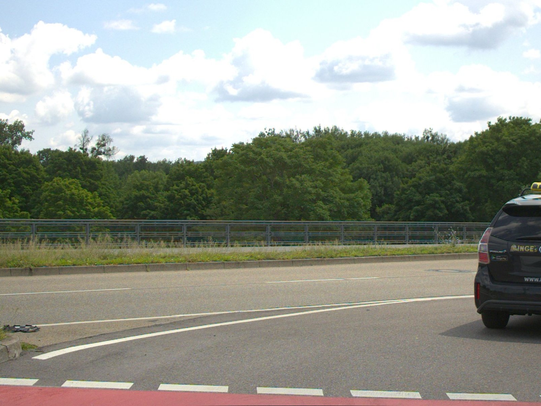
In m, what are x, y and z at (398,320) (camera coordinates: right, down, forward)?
(1.54, 1.41, 13.92)

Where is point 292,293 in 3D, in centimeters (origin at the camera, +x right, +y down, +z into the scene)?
(34, 136, 1751)

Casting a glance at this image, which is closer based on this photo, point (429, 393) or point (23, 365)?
point (429, 393)

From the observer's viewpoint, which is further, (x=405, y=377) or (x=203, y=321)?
(x=203, y=321)

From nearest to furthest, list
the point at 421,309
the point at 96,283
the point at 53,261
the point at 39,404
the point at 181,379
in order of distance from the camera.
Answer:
the point at 39,404, the point at 181,379, the point at 421,309, the point at 96,283, the point at 53,261

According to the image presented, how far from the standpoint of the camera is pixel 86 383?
895 centimetres

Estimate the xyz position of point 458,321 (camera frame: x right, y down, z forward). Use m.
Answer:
(2.26, 1.42, 13.92)

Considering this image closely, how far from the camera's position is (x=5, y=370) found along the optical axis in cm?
928

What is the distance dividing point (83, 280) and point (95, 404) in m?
11.5

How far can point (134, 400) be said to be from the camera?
8261 millimetres

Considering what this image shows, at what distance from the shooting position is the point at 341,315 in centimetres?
1432

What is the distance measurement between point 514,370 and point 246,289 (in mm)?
8207

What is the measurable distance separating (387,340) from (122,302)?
4618 millimetres

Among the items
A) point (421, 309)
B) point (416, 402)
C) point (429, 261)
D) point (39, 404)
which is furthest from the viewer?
point (429, 261)

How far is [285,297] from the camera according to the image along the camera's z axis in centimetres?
1680

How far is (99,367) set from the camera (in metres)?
9.66

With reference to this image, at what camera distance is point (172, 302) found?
15650 mm

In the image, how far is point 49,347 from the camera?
10.5m

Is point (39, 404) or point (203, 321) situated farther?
point (203, 321)

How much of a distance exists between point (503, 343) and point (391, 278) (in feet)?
30.9

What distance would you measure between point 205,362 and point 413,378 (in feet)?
6.08

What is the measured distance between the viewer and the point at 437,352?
11260 mm

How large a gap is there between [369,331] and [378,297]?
4.56 m
